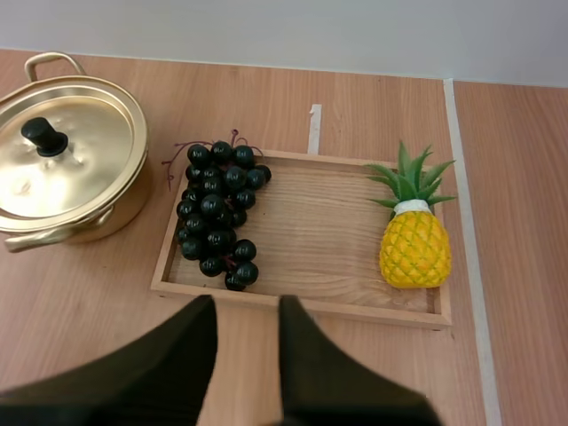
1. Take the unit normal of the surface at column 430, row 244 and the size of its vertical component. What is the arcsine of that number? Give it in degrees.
86 deg
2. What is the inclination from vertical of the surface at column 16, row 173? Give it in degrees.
80 deg
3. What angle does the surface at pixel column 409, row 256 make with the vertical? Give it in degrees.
61 deg
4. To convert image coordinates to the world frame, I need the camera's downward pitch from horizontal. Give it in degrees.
64 deg
